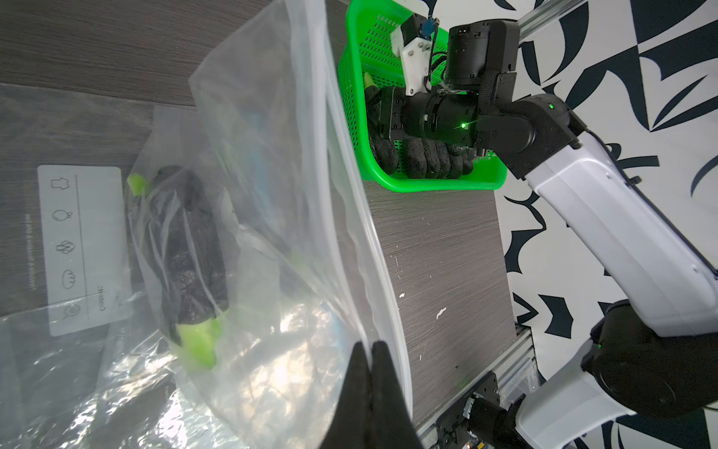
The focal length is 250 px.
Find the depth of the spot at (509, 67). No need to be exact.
26 centimetres
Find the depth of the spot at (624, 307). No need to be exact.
27 centimetres
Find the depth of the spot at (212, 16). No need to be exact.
31 centimetres
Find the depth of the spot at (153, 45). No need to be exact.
28 centimetres
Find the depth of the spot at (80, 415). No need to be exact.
22 centimetres
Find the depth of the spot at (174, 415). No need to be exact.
25 centimetres
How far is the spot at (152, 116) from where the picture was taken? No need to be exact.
27 centimetres
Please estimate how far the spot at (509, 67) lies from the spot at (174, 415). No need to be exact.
47 centimetres
